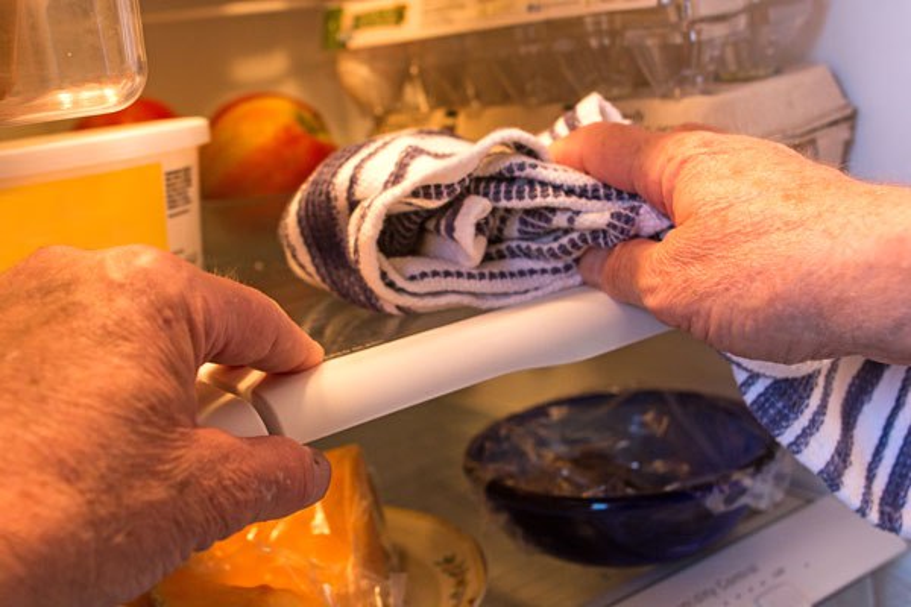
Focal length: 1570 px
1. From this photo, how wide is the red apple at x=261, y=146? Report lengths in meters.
Probably around 0.085 m.
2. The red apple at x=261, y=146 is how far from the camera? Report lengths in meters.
Maybe 1.013 m.
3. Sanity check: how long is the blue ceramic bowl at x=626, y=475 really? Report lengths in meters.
It's about 0.168 m long.
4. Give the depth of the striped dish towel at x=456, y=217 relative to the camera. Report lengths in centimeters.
That's 68.5 cm.
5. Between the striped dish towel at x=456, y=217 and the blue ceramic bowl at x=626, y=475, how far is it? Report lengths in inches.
Estimated: 9.0 in.
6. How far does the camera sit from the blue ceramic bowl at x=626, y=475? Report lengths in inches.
It's about 33.4 in away.
